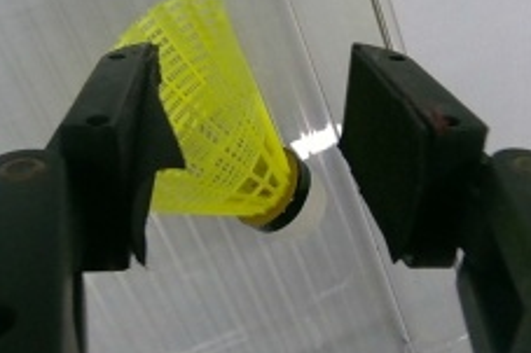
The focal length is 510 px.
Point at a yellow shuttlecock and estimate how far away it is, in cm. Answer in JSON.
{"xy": [242, 181], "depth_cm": 14.4}
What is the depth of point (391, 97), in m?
0.090
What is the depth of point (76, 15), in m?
0.162
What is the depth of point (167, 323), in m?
0.192
